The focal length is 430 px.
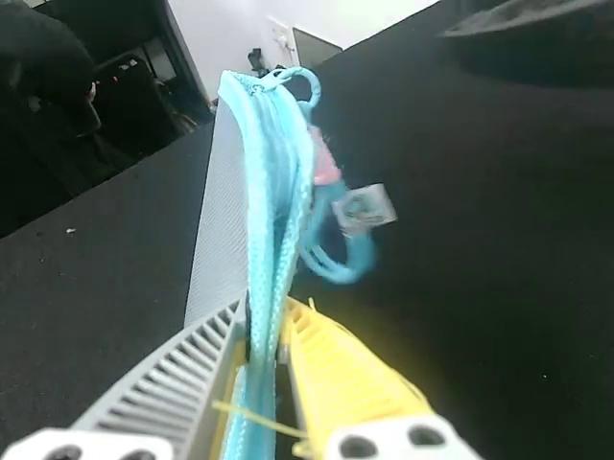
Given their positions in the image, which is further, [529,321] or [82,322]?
[82,322]

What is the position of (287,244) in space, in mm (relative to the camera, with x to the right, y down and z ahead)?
(-6, 4, 131)

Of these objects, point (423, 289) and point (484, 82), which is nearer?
point (423, 289)

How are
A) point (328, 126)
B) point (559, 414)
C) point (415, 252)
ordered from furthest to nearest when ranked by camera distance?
1. point (328, 126)
2. point (415, 252)
3. point (559, 414)

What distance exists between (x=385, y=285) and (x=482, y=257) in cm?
7.2

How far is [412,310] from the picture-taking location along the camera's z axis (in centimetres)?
30.6

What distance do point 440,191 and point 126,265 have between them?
0.34 metres

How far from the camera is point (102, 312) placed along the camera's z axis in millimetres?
443

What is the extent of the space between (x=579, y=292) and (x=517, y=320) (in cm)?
4.1

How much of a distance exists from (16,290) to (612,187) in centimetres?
61.4

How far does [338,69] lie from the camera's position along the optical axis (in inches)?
22.76

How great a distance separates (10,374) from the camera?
1.442 ft

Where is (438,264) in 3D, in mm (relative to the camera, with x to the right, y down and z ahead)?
(98, 24, 323)

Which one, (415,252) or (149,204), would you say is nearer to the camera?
(415,252)

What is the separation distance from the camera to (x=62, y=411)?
37.9cm

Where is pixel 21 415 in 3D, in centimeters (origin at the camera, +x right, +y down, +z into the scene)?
(-26.1, 16.8, 39.6)

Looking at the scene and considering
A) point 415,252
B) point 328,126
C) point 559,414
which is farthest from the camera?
point 328,126

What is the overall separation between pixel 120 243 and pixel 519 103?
1.464 ft

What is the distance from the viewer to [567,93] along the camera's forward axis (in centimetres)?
38.6

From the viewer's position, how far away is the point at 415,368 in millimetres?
277

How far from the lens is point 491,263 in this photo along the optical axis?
0.31 meters

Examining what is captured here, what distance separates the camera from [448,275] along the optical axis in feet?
1.03

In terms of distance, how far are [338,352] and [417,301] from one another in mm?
218
